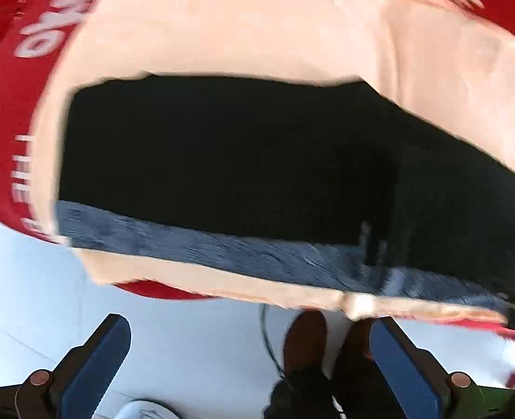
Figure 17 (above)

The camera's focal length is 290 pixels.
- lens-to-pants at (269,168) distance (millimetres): 225
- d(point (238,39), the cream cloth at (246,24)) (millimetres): 25
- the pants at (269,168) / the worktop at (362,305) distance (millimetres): 170
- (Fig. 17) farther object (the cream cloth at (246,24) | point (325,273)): cream cloth at (246,24)
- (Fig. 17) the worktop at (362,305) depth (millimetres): 270
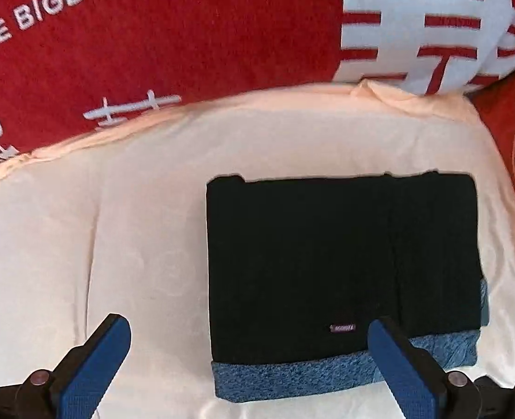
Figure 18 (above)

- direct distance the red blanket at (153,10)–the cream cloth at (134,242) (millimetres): 308
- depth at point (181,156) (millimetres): 391
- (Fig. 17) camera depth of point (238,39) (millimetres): 281
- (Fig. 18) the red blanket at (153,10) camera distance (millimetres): 277
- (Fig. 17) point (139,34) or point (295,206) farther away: point (139,34)
